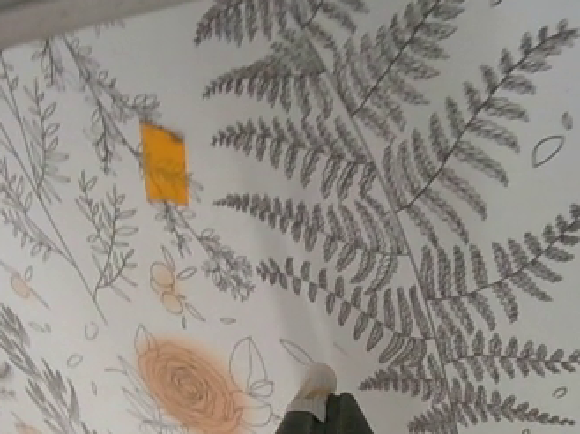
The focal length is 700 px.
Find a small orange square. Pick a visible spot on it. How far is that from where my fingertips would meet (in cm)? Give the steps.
Where the fingertips would meet: at (328, 406), depth ≈ 14.9 cm
Small orange square: at (163, 163), depth ≈ 19.2 cm
Forward = object depth - fingertip depth = 19.2 - 14.9 = 4.3 cm
Right of the fingertips ≈ -4.6 cm
Down from the fingertips ≈ -6.2 cm
Total distance = √(forward² + right² + down²) = √(4.3² + (-4.6)² + (-6.2)²) = 8.8 cm
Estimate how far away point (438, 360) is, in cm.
18.6
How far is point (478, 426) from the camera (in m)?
0.19
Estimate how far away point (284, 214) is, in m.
0.18
